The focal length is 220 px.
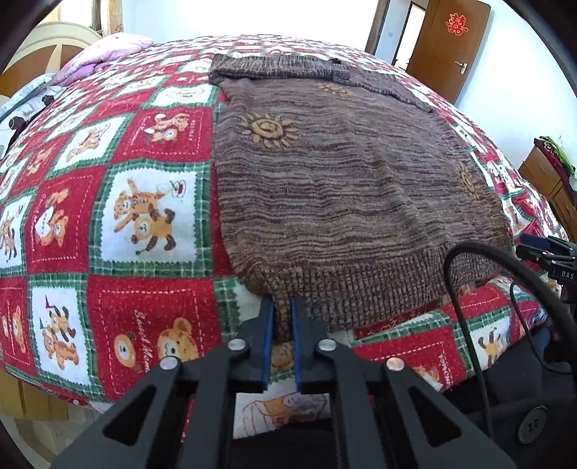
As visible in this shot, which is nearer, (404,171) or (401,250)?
(401,250)

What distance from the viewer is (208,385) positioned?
2.17 inches

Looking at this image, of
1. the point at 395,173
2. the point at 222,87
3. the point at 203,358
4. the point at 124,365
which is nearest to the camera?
the point at 203,358

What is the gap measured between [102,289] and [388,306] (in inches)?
7.70

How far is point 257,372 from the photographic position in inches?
2.66

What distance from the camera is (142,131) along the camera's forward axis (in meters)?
0.163

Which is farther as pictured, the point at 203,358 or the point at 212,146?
the point at 212,146

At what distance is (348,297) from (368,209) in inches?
2.90

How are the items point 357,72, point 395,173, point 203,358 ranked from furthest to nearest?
point 357,72
point 395,173
point 203,358

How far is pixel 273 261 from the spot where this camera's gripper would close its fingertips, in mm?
26

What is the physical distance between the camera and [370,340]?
0.406ft

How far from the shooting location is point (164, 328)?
0.366 ft

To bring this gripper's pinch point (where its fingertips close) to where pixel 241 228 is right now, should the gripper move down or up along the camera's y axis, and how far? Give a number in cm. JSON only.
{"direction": "up", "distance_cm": 4.6}

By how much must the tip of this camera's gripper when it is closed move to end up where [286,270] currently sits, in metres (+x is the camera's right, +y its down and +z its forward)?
(0.003, -0.020, 0.002)

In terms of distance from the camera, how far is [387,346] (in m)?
0.118

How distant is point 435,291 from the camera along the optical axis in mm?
148

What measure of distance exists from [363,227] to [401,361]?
0.111 metres

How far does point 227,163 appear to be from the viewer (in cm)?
16.0

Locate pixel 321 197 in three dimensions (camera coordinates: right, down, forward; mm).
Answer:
(30, -36, 162)

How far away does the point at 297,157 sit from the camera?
17.5 centimetres

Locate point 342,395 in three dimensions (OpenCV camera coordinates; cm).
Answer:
(1.8, 4.3, 5.2)

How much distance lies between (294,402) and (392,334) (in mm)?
77

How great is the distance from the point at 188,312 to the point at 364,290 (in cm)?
11.3

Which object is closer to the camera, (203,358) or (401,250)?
(203,358)

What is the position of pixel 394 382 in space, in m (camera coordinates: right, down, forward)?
(0.037, 0.044, 0.055)

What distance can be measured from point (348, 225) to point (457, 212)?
0.155m

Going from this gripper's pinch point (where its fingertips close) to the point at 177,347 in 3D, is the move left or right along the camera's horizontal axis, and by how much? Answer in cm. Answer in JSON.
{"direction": "left", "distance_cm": 6.0}
